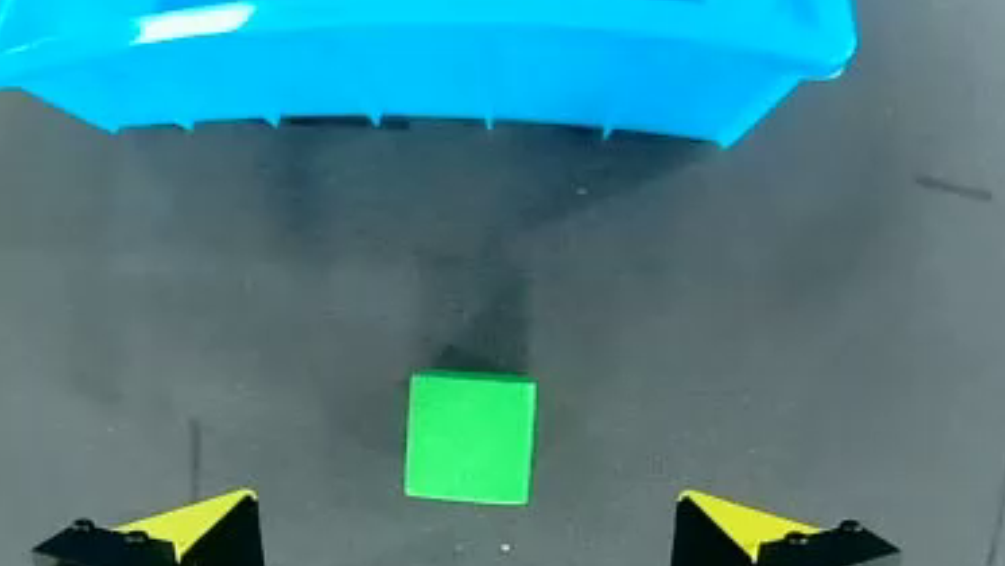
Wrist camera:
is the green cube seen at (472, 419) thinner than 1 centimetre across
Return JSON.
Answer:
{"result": false}
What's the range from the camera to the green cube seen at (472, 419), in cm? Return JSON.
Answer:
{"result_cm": 13}
